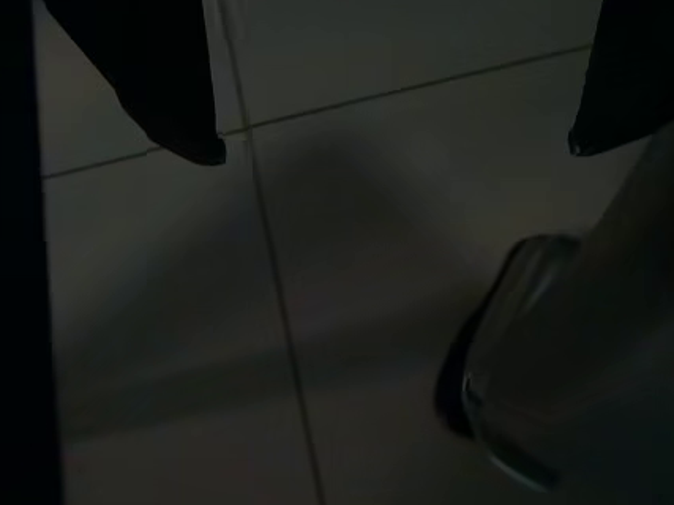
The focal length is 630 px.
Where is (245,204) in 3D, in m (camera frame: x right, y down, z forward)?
(-0.092, -0.049, 0.635)

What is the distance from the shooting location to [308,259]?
61.1 centimetres

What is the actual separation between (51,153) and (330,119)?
0.303 metres

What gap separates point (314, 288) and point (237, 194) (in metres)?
0.127

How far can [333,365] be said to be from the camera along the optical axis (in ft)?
1.900

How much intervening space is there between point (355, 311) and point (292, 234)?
10.0cm

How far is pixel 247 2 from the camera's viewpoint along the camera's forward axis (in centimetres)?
70.4

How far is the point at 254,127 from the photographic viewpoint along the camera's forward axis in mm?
658

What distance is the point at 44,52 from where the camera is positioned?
715 millimetres

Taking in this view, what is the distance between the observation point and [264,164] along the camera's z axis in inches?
25.38

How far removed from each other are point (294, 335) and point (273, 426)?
3.28 inches

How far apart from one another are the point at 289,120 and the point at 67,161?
0.242m

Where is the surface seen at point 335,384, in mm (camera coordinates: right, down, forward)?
(-1, 119, 574)

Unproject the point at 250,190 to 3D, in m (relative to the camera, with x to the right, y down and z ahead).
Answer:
(-0.088, -0.063, 0.639)

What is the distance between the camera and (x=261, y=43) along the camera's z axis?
27.05 inches

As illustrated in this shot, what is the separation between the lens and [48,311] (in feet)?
2.059

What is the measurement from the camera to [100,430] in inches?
23.21

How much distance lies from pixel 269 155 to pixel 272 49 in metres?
0.128
